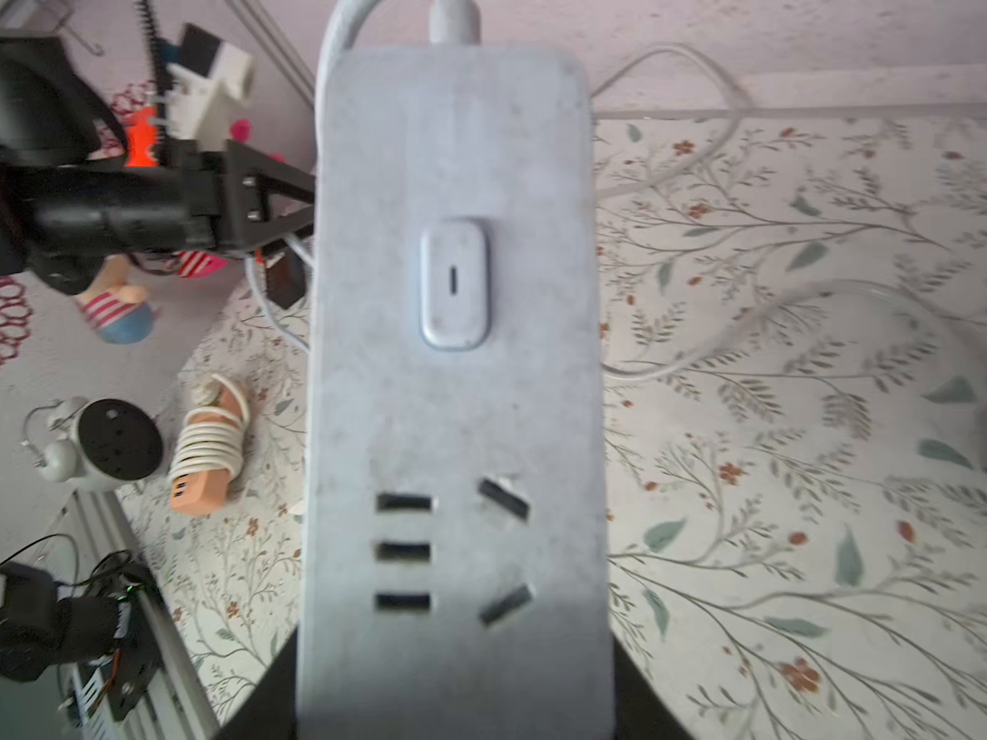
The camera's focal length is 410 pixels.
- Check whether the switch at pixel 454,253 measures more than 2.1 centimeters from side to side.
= no
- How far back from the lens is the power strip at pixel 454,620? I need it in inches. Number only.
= 2.3
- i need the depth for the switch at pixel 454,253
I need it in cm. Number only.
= 6.5
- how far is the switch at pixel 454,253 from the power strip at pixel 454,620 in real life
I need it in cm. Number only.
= 5.1
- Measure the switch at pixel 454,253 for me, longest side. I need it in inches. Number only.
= 0.8
